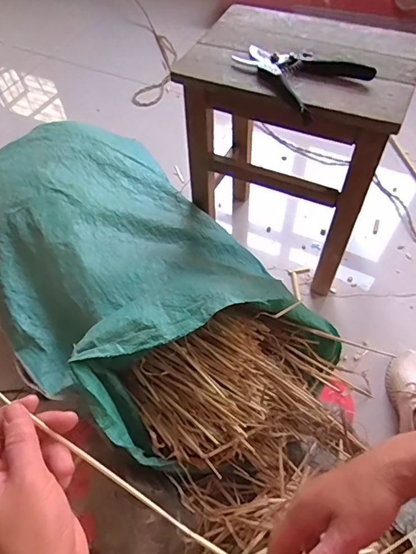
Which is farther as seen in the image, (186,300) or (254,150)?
(254,150)

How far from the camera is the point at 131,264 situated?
0.72 meters

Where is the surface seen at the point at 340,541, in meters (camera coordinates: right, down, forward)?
(0.099, 0.196, 0.306)

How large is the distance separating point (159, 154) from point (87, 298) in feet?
2.27

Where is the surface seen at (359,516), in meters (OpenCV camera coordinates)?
(0.112, 0.177, 0.304)

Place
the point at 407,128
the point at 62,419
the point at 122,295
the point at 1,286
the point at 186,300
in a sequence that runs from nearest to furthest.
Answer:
1. the point at 62,419
2. the point at 186,300
3. the point at 122,295
4. the point at 1,286
5. the point at 407,128

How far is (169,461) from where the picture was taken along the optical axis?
591mm

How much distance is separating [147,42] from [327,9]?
27.69 inches

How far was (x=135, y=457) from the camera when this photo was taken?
56.7cm

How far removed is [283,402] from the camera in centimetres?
63.7

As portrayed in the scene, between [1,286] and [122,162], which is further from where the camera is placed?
[122,162]

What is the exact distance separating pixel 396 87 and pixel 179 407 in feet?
1.86

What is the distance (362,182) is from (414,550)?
1.780 feet

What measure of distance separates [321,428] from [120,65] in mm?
1850

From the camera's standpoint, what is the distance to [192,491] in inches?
23.10

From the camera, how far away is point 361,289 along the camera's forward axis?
0.94 m

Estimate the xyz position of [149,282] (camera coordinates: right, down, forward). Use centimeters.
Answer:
(-9.5, 0.9, 67.3)

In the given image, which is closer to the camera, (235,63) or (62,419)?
(62,419)

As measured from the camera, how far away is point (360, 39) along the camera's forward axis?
0.67 metres

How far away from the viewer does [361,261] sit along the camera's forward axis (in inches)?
39.21

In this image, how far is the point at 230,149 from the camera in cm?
95.7

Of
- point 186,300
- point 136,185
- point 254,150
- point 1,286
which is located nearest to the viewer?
point 186,300

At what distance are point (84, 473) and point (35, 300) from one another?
1.029ft
